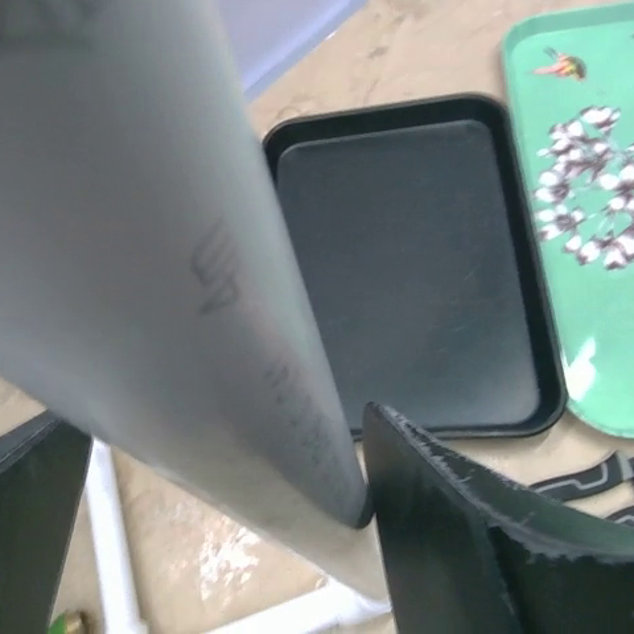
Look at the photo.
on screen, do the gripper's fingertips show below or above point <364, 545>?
The gripper's fingertips appear above point <364, 545> in the photo.
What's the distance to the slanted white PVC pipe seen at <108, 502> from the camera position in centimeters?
Maybe 45.5 centimetres.
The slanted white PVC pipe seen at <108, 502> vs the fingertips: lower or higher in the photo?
The slanted white PVC pipe seen at <108, 502> is lower in the photo.
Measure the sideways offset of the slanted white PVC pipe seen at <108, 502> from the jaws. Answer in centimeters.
Roughly 11.0 centimetres to the left for the slanted white PVC pipe seen at <108, 502>.
